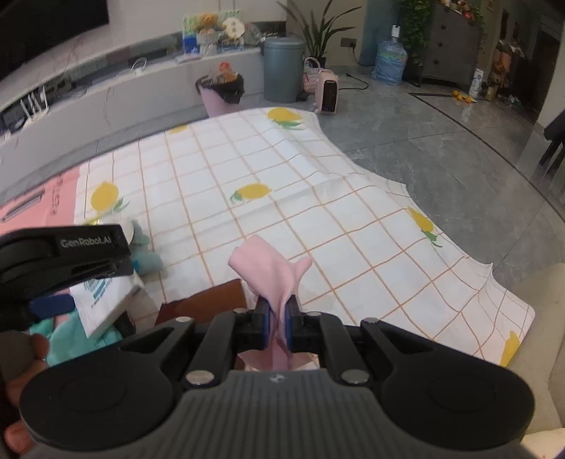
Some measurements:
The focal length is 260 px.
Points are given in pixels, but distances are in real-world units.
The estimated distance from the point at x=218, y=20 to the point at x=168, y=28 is 30.5 cm.
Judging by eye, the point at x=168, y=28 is 112.2 cm from the camera.
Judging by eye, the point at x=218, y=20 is 117.6 cm from the camera.
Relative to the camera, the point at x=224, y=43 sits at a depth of 127.0 cm.
